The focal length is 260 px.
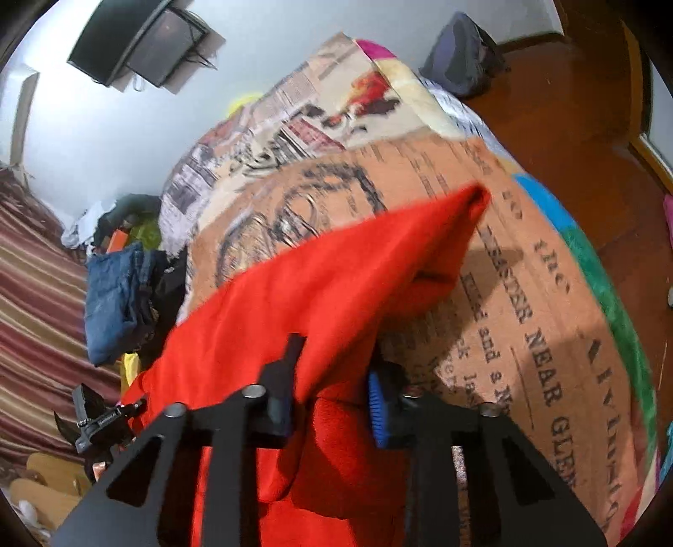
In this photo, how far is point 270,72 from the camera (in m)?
1.005

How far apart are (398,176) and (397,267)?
0.116 m

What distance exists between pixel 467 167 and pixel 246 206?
0.236 m

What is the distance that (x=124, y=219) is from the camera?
51.22 inches

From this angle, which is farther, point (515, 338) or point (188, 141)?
point (188, 141)

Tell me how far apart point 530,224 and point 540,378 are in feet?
0.307

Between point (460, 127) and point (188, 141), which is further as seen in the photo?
point (188, 141)

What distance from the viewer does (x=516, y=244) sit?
0.399 feet

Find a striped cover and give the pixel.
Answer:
(38, 303)

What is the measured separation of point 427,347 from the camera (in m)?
0.124

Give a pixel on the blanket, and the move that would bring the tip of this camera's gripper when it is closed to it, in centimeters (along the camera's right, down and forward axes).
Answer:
(526,295), offset (10.2, -2.8, -2.3)

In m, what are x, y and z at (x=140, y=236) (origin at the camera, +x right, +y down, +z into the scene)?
(-1.275, -0.292, 1.411)

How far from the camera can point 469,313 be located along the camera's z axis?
12.0 centimetres

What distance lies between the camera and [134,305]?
37.7 centimetres

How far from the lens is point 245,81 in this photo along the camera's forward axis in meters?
1.024

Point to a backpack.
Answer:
[463, 55]

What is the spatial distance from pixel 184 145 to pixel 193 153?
2.912ft

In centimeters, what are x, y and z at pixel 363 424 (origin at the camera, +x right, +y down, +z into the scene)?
(1.3, 5.3, 8.4)

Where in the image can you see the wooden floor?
[589, 139]

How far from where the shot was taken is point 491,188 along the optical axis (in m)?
0.145

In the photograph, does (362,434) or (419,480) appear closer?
(419,480)
